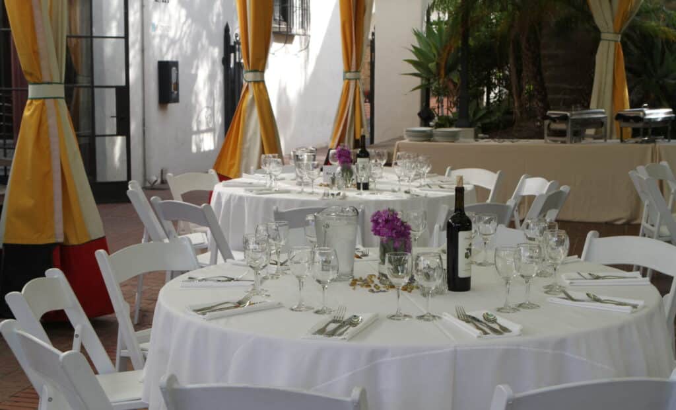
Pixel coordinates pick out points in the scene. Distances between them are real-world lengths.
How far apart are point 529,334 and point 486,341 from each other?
14 cm

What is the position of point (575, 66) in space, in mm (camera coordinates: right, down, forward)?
(3399, -1975, 12703)

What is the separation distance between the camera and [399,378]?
2273 mm

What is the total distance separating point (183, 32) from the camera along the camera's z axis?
1207 cm

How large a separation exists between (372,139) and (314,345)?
12930 millimetres

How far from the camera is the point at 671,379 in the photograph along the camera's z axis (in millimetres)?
1880

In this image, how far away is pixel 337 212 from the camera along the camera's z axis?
3.06m

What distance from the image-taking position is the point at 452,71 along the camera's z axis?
44.6ft

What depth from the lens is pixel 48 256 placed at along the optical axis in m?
4.88

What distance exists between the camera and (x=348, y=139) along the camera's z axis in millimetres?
8938

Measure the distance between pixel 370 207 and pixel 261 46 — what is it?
298 cm

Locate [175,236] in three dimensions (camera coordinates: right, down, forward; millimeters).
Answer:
(-908, 176, 4984)

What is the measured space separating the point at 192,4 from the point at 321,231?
32.3 feet

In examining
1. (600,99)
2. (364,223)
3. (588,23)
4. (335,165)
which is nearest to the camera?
(364,223)

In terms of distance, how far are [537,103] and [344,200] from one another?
7848mm

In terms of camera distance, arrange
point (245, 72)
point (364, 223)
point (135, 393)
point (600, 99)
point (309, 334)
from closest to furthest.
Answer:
point (309, 334), point (135, 393), point (364, 223), point (245, 72), point (600, 99)

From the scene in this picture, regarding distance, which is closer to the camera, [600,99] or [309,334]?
[309,334]

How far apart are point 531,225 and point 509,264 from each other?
66 cm

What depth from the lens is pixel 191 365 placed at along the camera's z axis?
2500 mm

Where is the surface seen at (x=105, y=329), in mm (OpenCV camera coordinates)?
(-1315, 703, 5027)

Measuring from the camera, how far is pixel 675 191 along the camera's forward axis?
6.16 metres

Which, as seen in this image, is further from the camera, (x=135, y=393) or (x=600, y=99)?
(x=600, y=99)

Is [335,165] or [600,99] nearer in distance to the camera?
[335,165]
